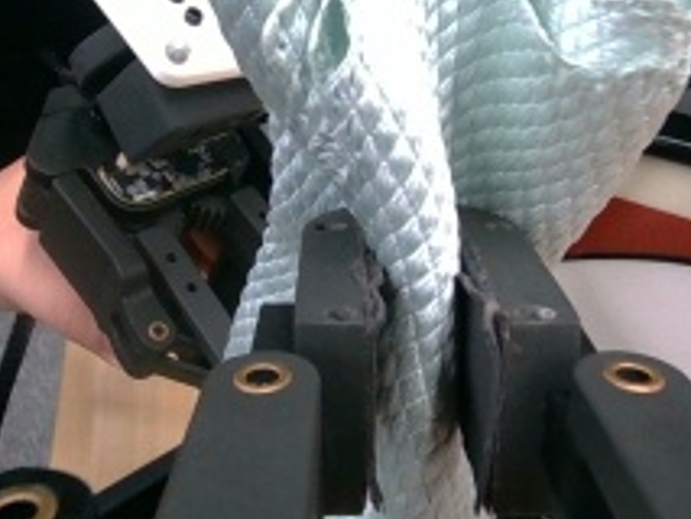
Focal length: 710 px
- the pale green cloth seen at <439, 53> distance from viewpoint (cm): 8
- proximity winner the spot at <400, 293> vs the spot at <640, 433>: spot at <640, 433>
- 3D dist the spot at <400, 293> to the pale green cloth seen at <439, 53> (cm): 3
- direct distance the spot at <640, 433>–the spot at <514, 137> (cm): 4
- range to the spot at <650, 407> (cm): 6
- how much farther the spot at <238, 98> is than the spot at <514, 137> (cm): 9
